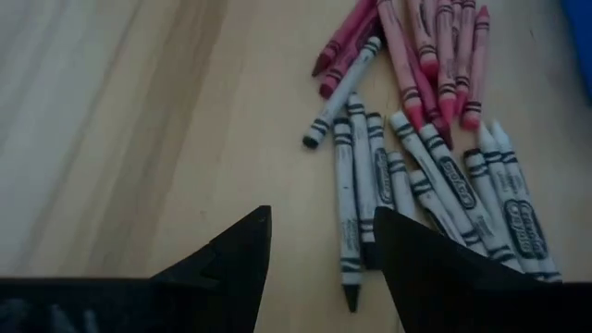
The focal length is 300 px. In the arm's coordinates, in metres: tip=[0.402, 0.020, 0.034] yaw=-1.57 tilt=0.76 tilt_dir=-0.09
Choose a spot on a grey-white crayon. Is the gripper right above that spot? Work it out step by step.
Grey-white crayon: pixel (504, 254)
Spot straight below the gripper: (313, 239)
Gap right in the image ≈ 0.088 m
Gap up in the image ≈ -0.008 m
Image right, in the arm's axes = (cos(yaw), sin(yaw)) = (cos(-1.57), sin(-1.57)) = (0.001, -1.000)
Image up, in the arm's axes = (-sin(yaw), cos(yaw)) = (1.000, 0.001)
Move = gap right × image right + gap up × image up = 0.088 × (0.001, -1.000) + (-0.008) × (1.000, 0.001) = (-0.008, -0.088) m
New position = tip + move = (0.402, 0.020) + (-0.008, -0.088) = (0.394, -0.068) m
Length of the move = √((-0.008)² + (-0.088)²) = 0.088 m
Lined up (within 0.02 m)? 0.088 ≥ 0.02, so no
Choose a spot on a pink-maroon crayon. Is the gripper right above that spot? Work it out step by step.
Pink-maroon crayon: pixel (472, 114)
Spot straight below the gripper: (313, 239)
Gap right in the image ≈ 0.089 m
Gap up in the image ≈ 0.067 m
Image right, in the arm's axes = (cos(yaw), sin(yaw)) = (cos(-1.57), sin(-1.57)) = (0.001, -1.000)
Image up, in the arm's axes = (-sin(yaw), cos(yaw)) = (1.000, 0.001)
Move = gap right × image right + gap up × image up = 0.089 × (0.001, -1.000) + 0.067 × (1.000, 0.001) = (0.067, -0.089) m
New position = tip + move = (0.402, 0.020) + (0.067, -0.089) = (0.469, -0.069) m
Length of the move = √(0.067² + (-0.089)²) = 0.111 m
Lined up (within 0.02 m)? 0.111 ≥ 0.02, so no
